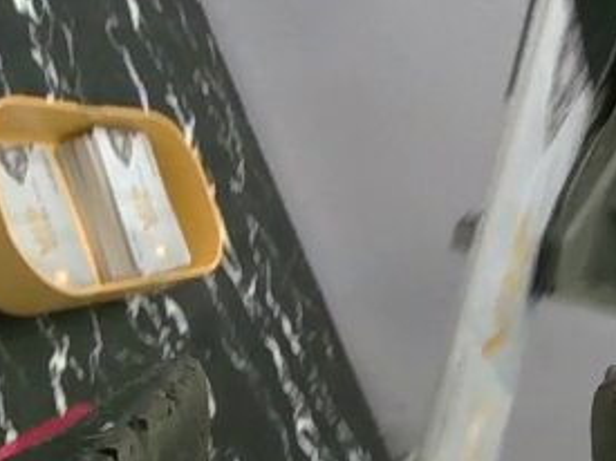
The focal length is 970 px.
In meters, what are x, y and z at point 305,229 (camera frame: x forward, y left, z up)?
(0.828, -0.001, 0.001)

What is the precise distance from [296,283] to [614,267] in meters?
0.559

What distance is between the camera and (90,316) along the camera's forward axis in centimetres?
54.6

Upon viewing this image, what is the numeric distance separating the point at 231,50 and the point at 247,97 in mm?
41

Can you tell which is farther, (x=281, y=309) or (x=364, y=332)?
(x=364, y=332)

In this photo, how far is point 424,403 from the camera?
842mm

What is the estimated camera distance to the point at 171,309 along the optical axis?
0.616 metres

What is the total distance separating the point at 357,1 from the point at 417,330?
0.279 meters

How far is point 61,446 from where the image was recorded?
10.5 cm

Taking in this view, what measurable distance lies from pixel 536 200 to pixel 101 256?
15.76 inches

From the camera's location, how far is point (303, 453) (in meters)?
0.694

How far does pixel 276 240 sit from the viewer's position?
776mm

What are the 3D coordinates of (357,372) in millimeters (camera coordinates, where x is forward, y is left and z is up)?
(827, -44, -122)

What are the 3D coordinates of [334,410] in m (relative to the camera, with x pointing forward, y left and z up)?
(0.759, -0.023, -0.142)

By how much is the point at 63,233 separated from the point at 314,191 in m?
0.329

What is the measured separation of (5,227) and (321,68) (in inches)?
16.55

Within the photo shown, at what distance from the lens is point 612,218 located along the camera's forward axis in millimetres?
216

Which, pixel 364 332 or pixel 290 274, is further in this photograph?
pixel 364 332

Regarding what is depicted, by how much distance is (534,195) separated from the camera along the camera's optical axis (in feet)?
0.615

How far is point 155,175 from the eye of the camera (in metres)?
0.603
